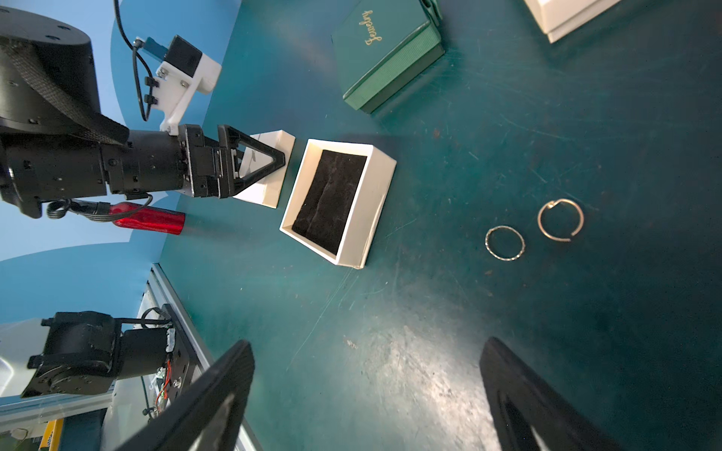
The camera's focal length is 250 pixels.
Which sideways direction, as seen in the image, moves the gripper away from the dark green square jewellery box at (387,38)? left
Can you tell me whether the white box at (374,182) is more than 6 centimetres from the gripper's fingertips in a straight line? yes
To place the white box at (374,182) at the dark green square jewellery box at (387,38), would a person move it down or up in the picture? up
